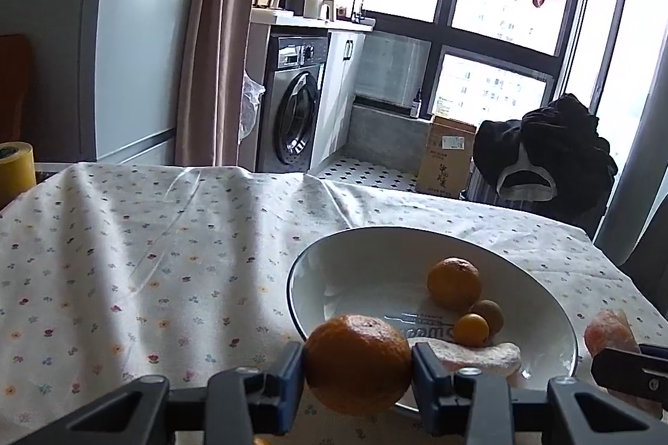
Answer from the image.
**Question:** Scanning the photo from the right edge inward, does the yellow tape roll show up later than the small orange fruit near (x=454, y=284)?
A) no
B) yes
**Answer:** B)

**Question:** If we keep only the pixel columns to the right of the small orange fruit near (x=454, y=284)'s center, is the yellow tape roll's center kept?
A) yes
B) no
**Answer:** B)

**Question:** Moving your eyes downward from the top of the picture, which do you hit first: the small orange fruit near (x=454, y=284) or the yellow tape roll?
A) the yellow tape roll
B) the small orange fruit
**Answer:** A)

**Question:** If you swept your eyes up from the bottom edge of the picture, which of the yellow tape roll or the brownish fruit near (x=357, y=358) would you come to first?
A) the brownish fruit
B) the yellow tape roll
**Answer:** A)

